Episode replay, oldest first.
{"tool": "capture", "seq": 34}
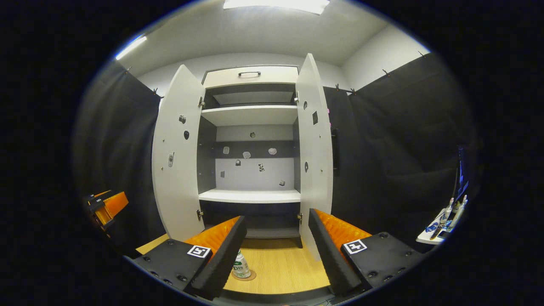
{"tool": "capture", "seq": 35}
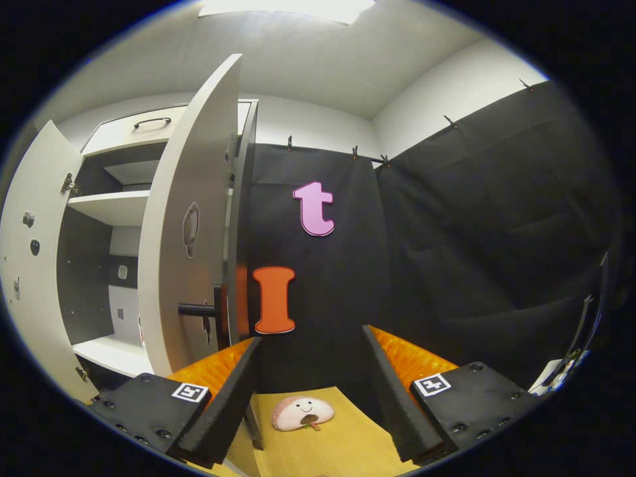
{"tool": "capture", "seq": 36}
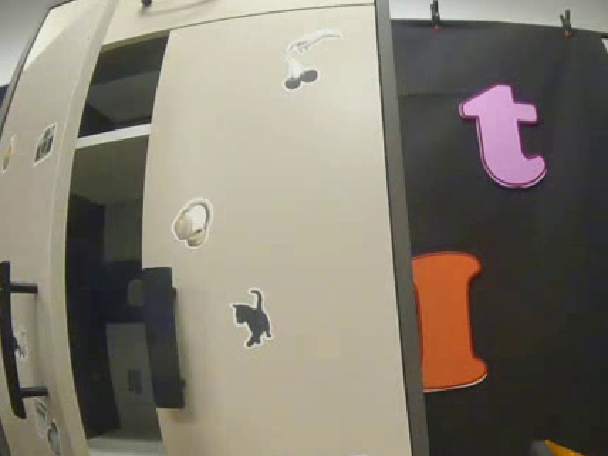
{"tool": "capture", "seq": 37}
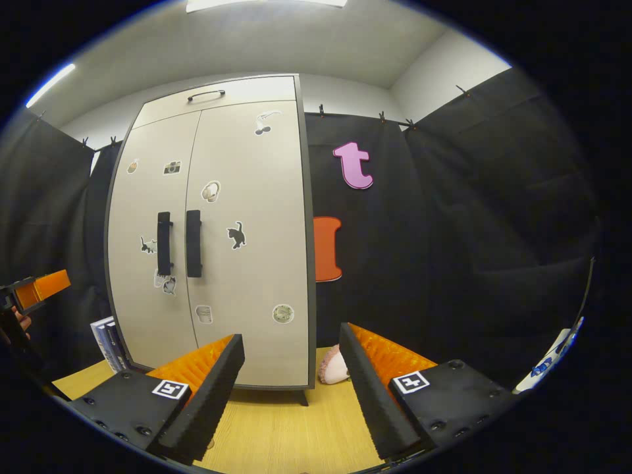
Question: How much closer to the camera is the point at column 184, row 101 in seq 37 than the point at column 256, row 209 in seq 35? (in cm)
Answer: 44.9 centimetres.

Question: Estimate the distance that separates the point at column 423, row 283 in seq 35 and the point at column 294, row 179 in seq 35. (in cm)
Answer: About 81.6 centimetres.

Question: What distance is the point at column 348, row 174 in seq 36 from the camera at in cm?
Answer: About 45.3 centimetres.

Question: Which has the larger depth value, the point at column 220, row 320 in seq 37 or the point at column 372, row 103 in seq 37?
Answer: The point at column 372, row 103 in seq 37.

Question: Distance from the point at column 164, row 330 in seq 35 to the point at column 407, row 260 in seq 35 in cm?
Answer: About 99.5 centimetres.

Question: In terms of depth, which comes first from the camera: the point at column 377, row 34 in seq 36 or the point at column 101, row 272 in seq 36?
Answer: The point at column 377, row 34 in seq 36.

